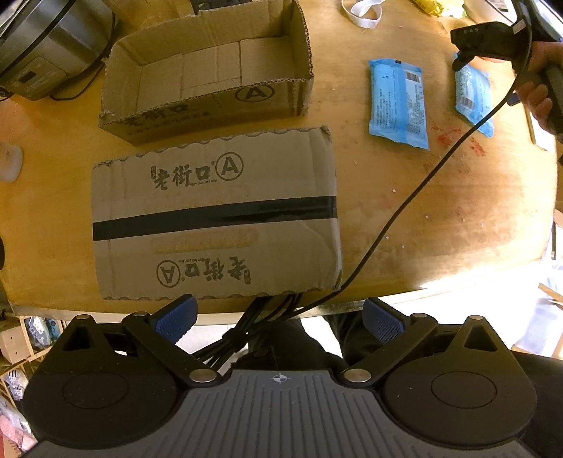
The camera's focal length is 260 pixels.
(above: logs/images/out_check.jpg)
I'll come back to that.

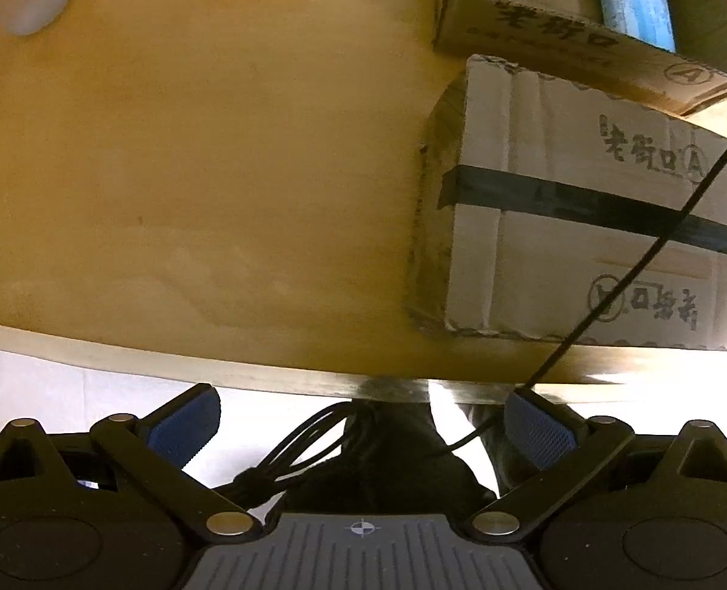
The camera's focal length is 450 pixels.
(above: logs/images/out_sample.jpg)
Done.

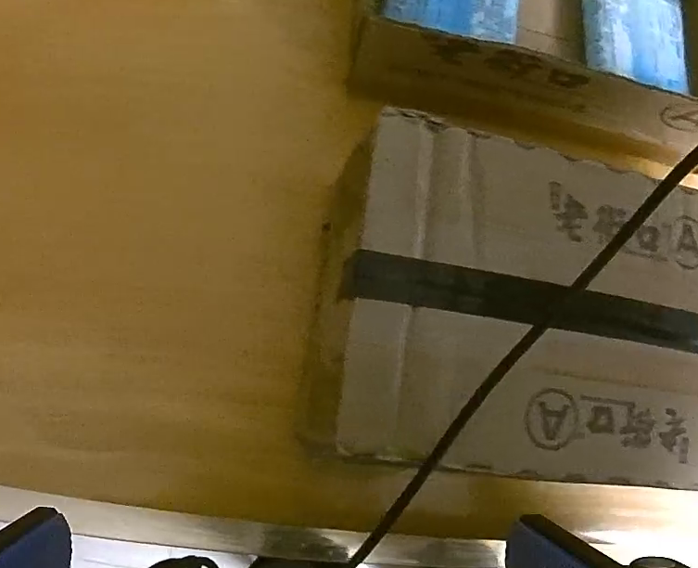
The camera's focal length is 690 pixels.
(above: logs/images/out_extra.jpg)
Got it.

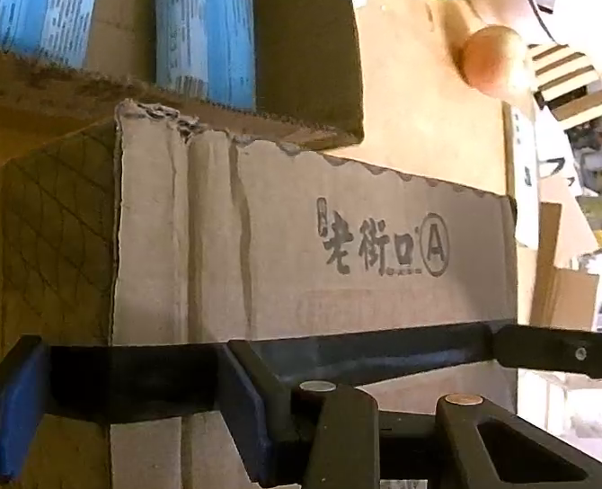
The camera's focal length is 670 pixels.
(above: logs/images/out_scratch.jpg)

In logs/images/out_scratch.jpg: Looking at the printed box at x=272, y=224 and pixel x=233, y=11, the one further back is pixel x=233, y=11.
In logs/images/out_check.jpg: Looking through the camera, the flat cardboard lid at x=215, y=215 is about 20 cm away.
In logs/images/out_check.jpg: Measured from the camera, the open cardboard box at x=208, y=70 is 28 cm away.
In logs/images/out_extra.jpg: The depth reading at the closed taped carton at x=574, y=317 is 26 cm.
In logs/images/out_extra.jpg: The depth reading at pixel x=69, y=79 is 33 cm.
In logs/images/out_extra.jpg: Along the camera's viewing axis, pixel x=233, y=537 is 30 cm out.
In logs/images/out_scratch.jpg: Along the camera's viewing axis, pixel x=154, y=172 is 13 cm out.
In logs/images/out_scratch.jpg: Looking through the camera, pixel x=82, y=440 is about 13 cm away.
